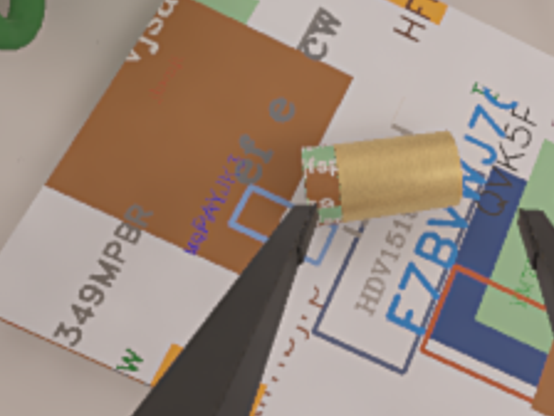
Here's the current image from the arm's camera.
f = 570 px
### Does the camera see the battery at 382,177 at a greater distance than the spot at pixel 186,87? (Y/N)
N.

### So how far away from us is the book at 392,303 in this picture? Round it.
Approximately 20cm.

### Can you tell if the spot at pixel 179,261 is more than 33cm away from the camera? (Y/N)
N.

### Could you tell me how far apart the book at 392,303 and the battery at 382,177 really are? Round it.
It's about 5cm.

